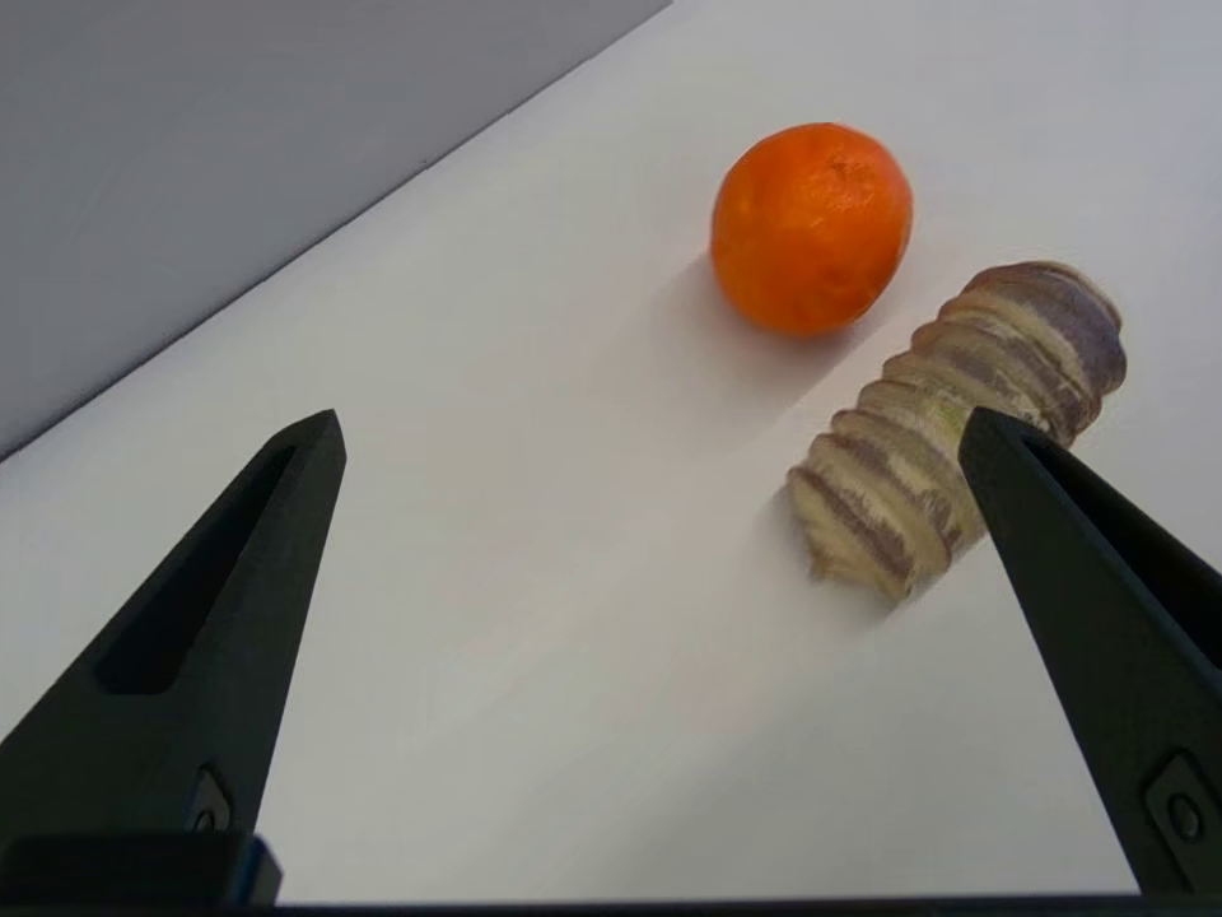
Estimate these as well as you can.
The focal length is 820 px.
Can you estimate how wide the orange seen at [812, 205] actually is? 7.1 cm
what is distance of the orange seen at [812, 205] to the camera 28.8 cm
